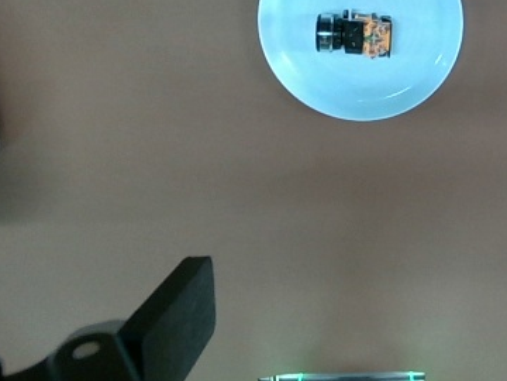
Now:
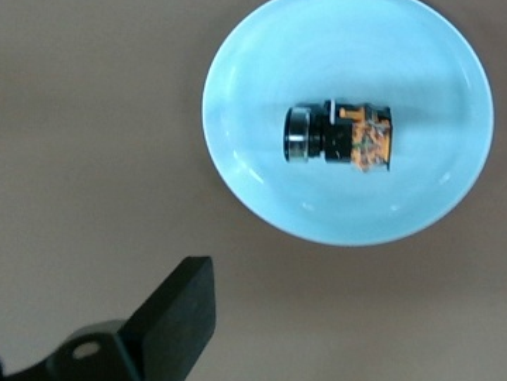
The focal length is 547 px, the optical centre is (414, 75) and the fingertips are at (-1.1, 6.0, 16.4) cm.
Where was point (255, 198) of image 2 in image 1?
[294, 83]
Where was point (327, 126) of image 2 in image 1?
[346, 24]
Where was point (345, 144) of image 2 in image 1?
[358, 37]
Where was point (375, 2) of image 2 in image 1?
out of view
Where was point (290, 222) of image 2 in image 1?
[319, 102]
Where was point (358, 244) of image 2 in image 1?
[368, 120]
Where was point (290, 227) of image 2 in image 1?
[319, 107]
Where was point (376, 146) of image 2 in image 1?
[380, 39]
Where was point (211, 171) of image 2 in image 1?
[263, 63]
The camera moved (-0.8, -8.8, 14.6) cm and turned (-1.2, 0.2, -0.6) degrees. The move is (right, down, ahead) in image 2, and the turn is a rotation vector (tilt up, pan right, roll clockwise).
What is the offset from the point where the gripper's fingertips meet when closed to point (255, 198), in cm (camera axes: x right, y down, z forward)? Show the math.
In image 1: (294, 83)
Lens distortion: small
Corrected for the turn = (294, 83) rotated by (1.2, -0.2, 0.6) degrees = (292, 70)
Parallax in y = 70 - 198 = -128 px
Pixels from centre = 70 - 75 = -5 px
Depth = (focal length * move down - pixels from centre * move ahead) / parallax = (547 * (-8.8) - (-5) * 14.6) / (-128) = (-4813.6 - (-73)) / (-128) = -4740.6 / (-128) = 37.0 cm
Right of the camera = (x - centre x) * depth / focal length = (255 - 414) * 37.0 / 547 = -10.8 cm
Down from the camera = (y - centre y) * depth / focal length = (198 - 75) * 37.0 / 547 = 8.3 cm
From the fingertips = (right, down, depth) - fingertips = (-10.8, 8.3, 37.0) - (-1.1, 6.0, 16.4) = (-9.7, 2.3, 20.6) cm
Between the fingers? no
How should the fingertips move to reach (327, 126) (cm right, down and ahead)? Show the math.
In image 1: (346, 24)
Lens distortion: small
Corrected for the turn = (346, 24) rotated by (1.2, -0.2, 0.6) degrees = (345, 12)
Parallax in y = 12 - 126 = -114 px
Pixels from centre = 12 - 75 = -63 px
Depth = (focal length * move down - pixels from centre * move ahead) / parallax = (547 * (-8.8) - (-63) * 14.6) / (-114) = (-4813.6 - (-919.8)) / (-114) = -3893.8 / (-114) = 34.2 cm
Right of the camera = (x - centre x) * depth / focal length = (327 - 414) * 34.2 / 547 = -5.4 cm
Down from the camera = (y - centre y) * depth / focal length = (126 - 75) * 34.2 / 547 = 3.2 cm
From the fingertips = (right, down, depth) - fingertips = (-5.4, 3.2, 34.2) - (-1.1, 6.0, 16.4) = (-4.3, -2.8, 17.8) cm
Between the fingers? no
